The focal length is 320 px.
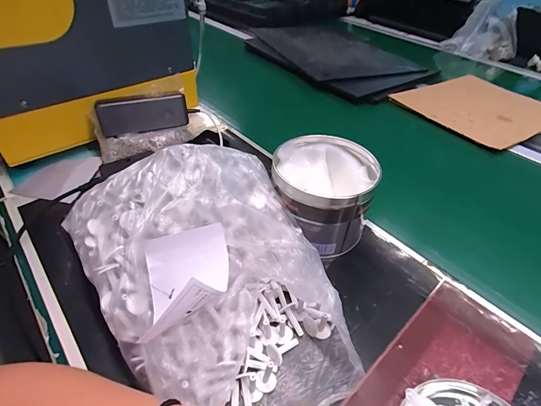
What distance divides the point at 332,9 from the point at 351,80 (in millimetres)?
776

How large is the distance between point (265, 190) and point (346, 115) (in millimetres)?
603

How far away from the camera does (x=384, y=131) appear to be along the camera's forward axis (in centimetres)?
80.4

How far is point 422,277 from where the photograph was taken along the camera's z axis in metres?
0.385

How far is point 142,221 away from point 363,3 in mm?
1533

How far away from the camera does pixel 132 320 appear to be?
28.3 cm

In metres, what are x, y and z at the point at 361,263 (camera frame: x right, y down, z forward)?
(0.114, 0.077, 0.400)

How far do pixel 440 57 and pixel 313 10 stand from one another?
52.0 centimetres

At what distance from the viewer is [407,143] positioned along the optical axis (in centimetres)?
76.0

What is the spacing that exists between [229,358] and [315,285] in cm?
9.8

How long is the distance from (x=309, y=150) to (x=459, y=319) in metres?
0.263

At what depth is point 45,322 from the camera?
1.063 ft

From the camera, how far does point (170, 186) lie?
314 mm

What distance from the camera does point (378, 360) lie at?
1.017ft

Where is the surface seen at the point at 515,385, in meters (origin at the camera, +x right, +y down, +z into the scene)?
(0.230, 0.172, 0.299)

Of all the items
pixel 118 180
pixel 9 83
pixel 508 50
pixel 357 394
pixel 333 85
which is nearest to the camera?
pixel 357 394

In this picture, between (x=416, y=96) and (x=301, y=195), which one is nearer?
(x=301, y=195)

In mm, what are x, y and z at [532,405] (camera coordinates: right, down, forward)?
(237, 184, 288)

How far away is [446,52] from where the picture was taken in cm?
116.7

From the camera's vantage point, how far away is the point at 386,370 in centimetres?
30.3

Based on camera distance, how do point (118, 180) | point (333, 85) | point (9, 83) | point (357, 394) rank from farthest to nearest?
point (9, 83) > point (333, 85) > point (118, 180) > point (357, 394)

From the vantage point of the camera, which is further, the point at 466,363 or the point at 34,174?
the point at 34,174

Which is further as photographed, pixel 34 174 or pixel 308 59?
pixel 308 59
